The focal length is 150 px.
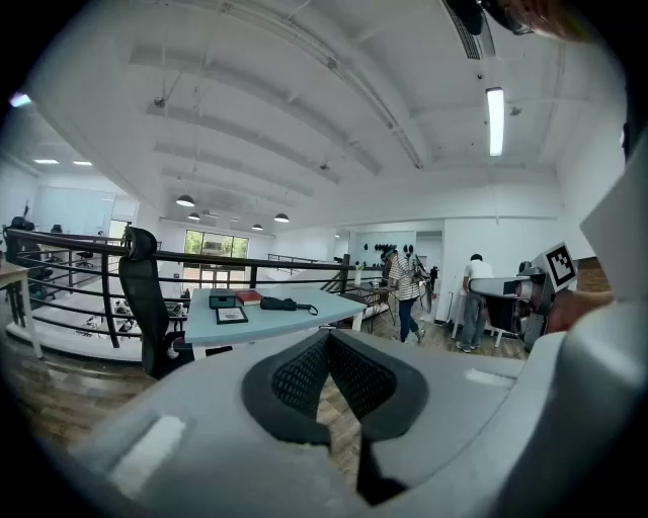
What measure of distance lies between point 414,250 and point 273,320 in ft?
17.656

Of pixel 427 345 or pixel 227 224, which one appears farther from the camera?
pixel 227 224

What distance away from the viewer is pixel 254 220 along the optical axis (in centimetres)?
673.2

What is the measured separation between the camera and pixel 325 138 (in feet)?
9.656

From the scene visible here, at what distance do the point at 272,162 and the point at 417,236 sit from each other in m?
5.411

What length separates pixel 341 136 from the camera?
9.258 ft

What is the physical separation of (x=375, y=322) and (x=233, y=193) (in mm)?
6502

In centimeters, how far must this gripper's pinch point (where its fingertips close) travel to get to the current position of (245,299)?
99.7

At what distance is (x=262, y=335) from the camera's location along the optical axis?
641 mm

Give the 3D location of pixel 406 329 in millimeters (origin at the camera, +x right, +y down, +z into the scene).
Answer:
(1140, 1043, 1893)

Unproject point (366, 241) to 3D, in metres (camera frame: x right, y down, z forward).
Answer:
(1.650, -0.600, 6.139)

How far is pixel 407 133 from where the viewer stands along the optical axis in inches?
84.39

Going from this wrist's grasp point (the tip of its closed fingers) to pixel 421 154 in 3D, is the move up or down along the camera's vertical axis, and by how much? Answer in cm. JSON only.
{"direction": "up", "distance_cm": 226.4}

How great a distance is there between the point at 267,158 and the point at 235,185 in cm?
209.6

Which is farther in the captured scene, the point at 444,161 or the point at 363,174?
the point at 363,174

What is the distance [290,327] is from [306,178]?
16.636ft

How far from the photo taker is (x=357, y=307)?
117.5 cm

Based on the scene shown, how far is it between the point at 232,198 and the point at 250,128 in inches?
144.73

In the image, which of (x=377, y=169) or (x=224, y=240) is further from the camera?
(x=224, y=240)

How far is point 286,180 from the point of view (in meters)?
4.979

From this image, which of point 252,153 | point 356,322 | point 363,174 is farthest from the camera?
point 363,174

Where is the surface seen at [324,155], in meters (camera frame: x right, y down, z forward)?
(-0.036, -2.676, 3.627)

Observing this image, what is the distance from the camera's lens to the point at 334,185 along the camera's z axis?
510.6cm

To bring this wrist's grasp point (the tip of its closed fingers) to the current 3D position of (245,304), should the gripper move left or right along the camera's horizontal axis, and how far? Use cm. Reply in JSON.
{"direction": "left", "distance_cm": 52.4}

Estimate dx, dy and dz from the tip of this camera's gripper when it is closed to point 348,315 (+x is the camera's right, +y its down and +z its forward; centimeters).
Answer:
(16.1, 38.6, 96.8)

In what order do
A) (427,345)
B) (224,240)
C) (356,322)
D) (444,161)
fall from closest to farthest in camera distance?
(356,322)
(427,345)
(444,161)
(224,240)

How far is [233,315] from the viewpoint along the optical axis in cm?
70.6
